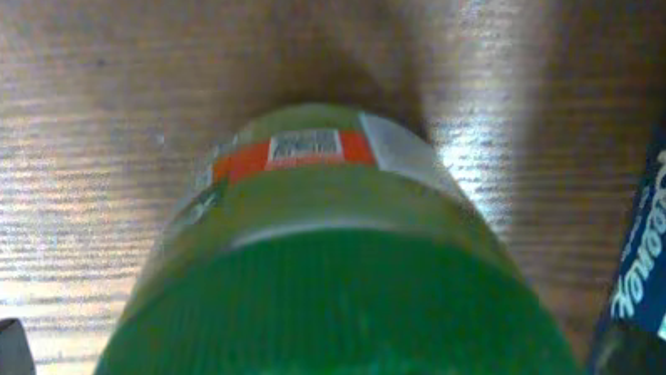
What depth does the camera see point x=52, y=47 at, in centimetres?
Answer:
Roughly 11.2 centimetres.
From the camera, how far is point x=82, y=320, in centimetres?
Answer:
Roughly 13.9 centimetres.
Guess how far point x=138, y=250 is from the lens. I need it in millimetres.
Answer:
Roughly 132 millimetres.
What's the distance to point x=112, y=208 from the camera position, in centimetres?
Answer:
Roughly 12.8 centimetres.
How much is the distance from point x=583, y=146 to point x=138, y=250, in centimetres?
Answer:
Roughly 10.9 centimetres.
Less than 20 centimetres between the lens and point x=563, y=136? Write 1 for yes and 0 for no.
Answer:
1
